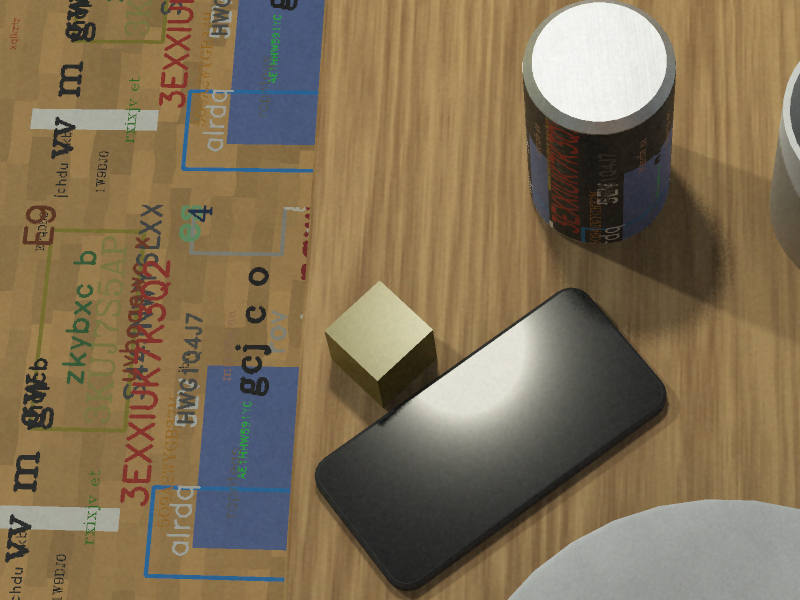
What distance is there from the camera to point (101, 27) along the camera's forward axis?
6.562ft

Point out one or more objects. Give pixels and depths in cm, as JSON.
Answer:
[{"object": "can", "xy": [599, 119], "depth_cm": 109.2}, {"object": "phone", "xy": [489, 438], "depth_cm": 116.0}]

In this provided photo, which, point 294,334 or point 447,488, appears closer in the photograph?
point 447,488

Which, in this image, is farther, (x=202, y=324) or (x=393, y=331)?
(x=202, y=324)

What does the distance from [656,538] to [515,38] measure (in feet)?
0.88

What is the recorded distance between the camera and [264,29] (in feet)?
6.53

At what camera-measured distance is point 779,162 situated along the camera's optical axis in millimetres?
1145

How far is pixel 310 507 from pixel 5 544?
2.373ft

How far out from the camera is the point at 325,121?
1238 mm

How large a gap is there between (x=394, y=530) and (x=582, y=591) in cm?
8.9

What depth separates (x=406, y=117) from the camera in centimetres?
123.6

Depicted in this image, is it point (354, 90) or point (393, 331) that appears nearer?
point (393, 331)

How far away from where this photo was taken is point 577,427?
115.9 cm

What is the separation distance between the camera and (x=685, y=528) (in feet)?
3.70

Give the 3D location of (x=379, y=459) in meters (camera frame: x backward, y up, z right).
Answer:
(-1.160, -0.072, -0.009)

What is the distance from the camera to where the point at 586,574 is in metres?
1.12

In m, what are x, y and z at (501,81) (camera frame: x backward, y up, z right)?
(-1.240, 0.106, 0.049)

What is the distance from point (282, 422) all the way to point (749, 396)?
736 millimetres
